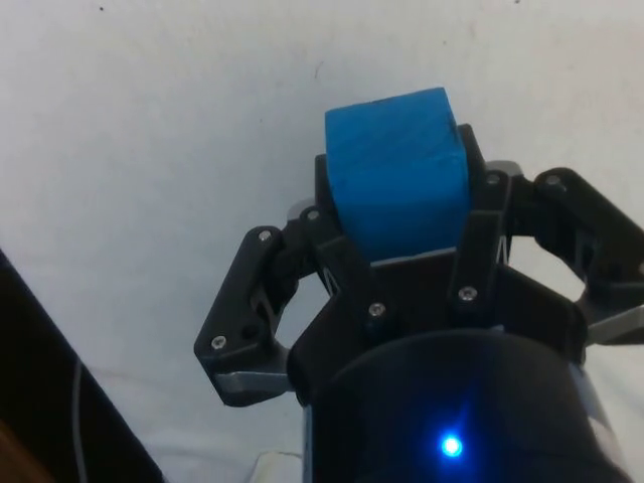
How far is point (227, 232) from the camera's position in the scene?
0.49 metres

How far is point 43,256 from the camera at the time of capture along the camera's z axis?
530 millimetres

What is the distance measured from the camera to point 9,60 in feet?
1.36

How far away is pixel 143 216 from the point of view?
0.49 metres

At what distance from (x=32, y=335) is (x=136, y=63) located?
385 millimetres

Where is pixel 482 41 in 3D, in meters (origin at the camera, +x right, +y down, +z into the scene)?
(0.098, -0.130, 0.379)

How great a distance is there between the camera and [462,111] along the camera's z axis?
0.41m

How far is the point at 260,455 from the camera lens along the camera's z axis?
69.5cm

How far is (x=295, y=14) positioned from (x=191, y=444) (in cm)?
50.1

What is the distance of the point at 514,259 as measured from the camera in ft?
1.60

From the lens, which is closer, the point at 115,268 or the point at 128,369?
the point at 115,268

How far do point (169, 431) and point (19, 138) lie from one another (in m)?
0.37

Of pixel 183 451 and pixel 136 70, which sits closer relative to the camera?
pixel 136 70

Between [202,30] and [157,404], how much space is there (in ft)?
1.35

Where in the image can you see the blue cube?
[394,171]

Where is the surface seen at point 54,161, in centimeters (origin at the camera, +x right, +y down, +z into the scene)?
(-20.3, -6.9, 46.6)

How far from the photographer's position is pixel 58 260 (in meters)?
0.53

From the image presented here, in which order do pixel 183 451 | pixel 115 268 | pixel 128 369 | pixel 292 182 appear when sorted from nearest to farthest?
pixel 292 182
pixel 115 268
pixel 128 369
pixel 183 451
